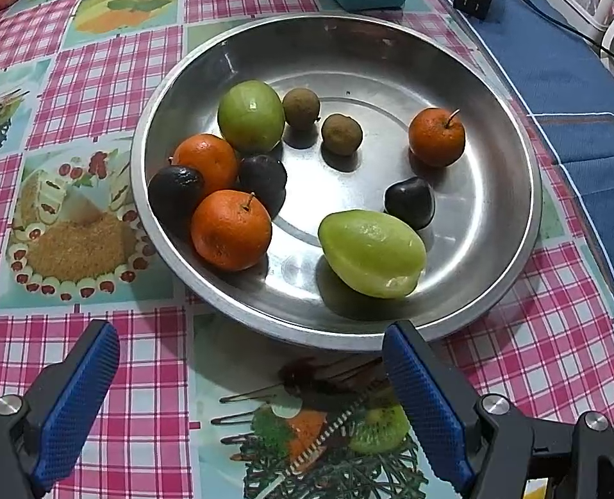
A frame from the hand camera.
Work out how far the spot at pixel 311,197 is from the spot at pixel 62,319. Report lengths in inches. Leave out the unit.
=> 6.0
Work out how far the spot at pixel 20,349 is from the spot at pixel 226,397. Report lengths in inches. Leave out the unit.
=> 4.6
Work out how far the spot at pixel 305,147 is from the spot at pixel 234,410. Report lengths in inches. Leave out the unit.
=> 6.0
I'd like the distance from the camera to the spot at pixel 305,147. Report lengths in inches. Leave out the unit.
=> 9.1
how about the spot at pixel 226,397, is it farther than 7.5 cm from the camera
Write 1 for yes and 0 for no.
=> 1
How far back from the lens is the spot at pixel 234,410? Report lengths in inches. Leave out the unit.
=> 6.3
